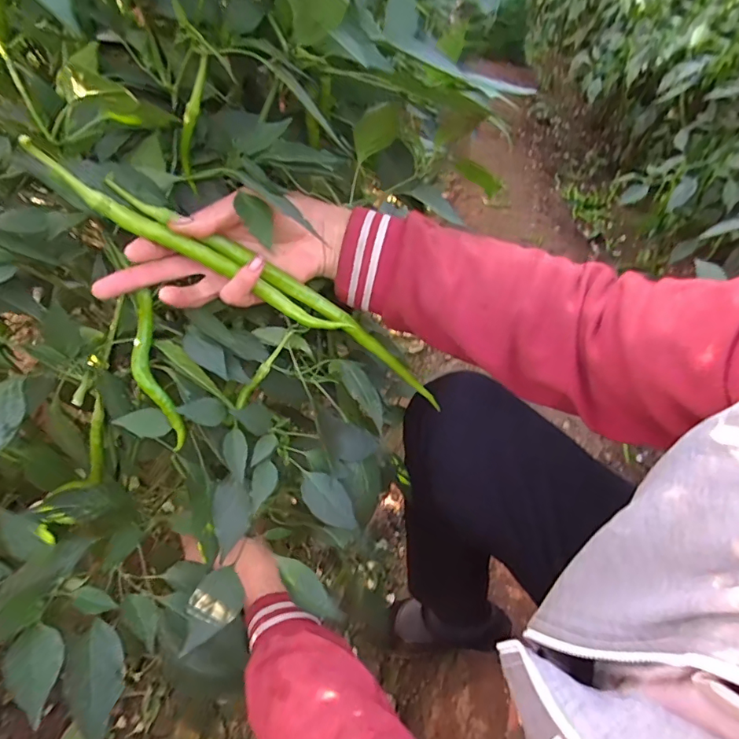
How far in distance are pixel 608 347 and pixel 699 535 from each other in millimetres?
136

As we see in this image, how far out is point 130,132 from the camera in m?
0.351

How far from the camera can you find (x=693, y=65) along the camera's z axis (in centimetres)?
94.2

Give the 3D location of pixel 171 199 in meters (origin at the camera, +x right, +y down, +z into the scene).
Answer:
(-0.153, -0.132, 0.385)

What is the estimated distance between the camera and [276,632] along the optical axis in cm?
38.6

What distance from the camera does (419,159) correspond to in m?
0.391

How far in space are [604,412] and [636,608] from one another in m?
0.139

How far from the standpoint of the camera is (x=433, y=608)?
0.734 m

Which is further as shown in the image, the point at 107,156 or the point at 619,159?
the point at 619,159

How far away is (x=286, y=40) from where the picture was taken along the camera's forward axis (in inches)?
13.41

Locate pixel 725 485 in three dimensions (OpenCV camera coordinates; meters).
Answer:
(0.188, 0.061, 0.254)

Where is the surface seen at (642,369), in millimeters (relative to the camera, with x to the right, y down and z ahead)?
(182, 0, 323)

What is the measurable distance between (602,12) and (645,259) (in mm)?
811

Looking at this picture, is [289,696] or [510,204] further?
[510,204]

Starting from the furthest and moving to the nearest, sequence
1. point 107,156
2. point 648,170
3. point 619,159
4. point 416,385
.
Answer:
point 619,159 → point 648,170 → point 416,385 → point 107,156

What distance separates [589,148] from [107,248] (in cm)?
252.0

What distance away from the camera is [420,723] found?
75.4cm

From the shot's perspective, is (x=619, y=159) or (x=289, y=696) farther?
(x=619, y=159)

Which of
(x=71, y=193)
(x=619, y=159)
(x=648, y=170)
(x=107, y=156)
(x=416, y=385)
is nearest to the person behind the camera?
(x=71, y=193)

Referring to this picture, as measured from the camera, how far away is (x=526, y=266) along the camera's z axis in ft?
1.295

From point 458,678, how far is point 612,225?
1.650 metres

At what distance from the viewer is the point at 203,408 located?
1.215ft

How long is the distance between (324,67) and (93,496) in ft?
1.244
